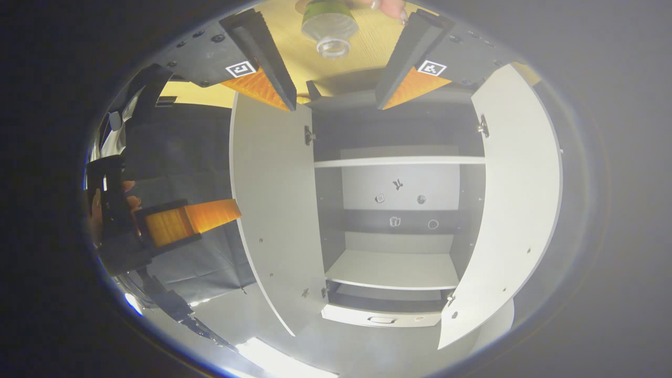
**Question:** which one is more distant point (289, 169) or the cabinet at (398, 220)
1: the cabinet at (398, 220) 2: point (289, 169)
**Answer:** 1

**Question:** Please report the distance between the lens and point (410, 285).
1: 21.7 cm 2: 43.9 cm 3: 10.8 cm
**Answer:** 2

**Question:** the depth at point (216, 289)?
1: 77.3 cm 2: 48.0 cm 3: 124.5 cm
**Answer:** 1

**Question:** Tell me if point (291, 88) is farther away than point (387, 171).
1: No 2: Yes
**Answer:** 1

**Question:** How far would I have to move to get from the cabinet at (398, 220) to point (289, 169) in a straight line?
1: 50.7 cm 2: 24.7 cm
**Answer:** 1

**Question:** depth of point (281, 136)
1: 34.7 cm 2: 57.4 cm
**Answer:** 1

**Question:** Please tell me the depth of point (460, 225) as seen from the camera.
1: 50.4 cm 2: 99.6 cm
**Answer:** 1

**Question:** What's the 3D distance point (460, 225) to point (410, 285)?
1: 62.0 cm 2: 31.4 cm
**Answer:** 2

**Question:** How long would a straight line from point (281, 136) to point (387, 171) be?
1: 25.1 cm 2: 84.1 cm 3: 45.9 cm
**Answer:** 3

